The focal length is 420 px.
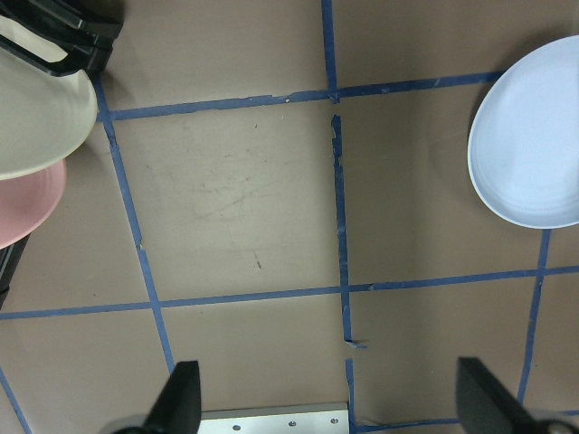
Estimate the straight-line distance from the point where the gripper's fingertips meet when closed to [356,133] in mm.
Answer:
331

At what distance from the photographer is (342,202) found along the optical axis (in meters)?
0.482

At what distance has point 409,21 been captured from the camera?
1.335 ft

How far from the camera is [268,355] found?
57.0cm

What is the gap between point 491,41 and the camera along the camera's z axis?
41.4cm

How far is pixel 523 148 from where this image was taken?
45.2cm

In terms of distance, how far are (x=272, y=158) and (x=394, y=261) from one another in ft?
0.642

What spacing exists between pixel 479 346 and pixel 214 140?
436 millimetres

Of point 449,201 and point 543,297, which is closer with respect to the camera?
point 449,201

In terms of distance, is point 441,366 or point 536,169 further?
point 441,366

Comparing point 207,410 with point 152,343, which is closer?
point 152,343

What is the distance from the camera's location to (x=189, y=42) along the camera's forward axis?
16.33 inches

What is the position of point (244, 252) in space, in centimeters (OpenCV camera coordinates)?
(-5.7, 4.1, 50.8)

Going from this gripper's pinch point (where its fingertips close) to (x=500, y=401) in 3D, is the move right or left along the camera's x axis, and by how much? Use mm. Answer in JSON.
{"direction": "right", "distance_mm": 45}

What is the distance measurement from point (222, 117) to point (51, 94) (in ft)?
0.525

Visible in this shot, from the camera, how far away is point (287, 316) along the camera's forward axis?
545 mm

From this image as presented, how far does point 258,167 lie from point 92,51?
0.195 meters

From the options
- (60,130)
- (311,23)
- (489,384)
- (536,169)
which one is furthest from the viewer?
(536,169)

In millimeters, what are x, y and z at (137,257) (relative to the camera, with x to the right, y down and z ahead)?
(-187, 47, 510)

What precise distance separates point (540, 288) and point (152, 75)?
522mm

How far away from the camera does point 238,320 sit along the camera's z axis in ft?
1.795

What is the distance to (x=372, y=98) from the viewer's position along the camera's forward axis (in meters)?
0.436

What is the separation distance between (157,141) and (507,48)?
1.218 feet

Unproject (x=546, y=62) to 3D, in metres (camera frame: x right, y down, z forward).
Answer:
(0.252, -0.154, 0.413)

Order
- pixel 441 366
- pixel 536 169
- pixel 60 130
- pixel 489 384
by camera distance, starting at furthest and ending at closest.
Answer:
pixel 441 366
pixel 536 169
pixel 60 130
pixel 489 384

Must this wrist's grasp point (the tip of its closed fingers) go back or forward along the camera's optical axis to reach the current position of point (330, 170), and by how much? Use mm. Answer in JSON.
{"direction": "forward", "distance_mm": 306}

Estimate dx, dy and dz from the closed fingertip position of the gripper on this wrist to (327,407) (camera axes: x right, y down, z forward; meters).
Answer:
(0.039, 0.214, 0.443)
